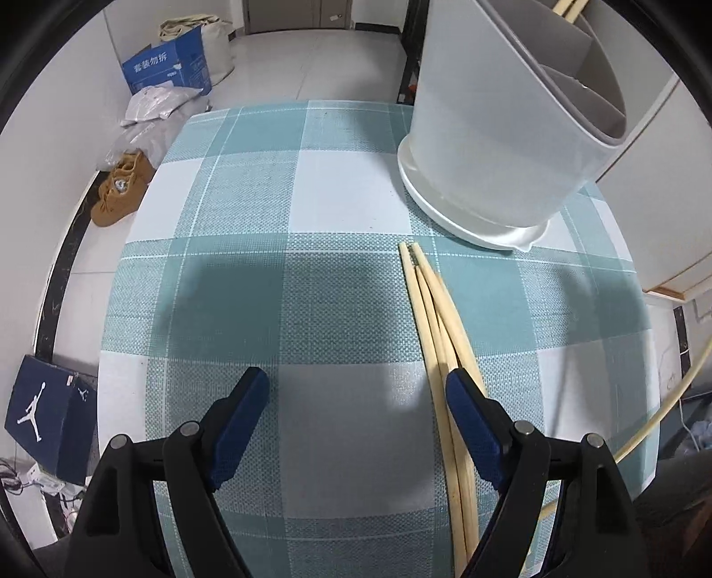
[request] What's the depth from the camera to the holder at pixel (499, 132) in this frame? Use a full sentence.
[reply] Looking through the camera, the holder at pixel (499, 132) is about 8.1 centimeters away.
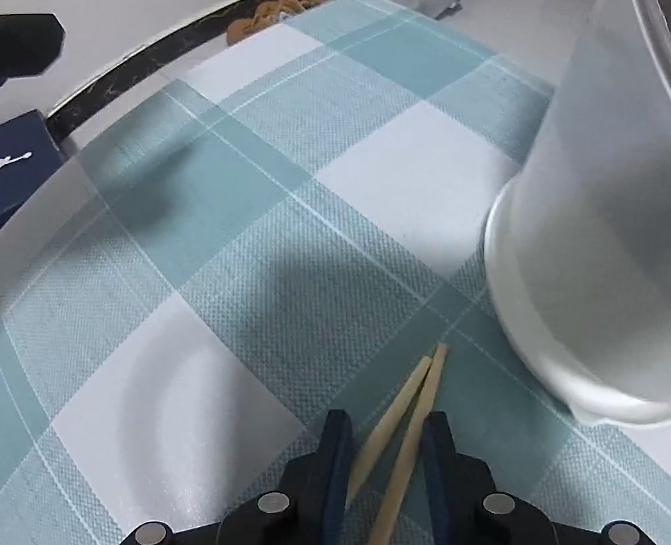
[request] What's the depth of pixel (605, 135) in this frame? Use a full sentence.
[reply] Looking through the camera, pixel (605, 135) is about 6.2 centimeters away.
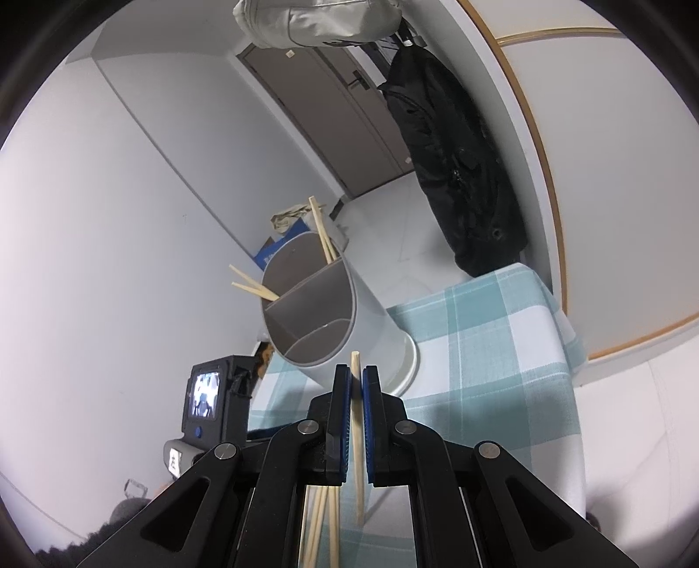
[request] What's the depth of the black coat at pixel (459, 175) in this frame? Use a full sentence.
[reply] Looking through the camera, the black coat at pixel (459, 175) is about 35.2 centimeters away.
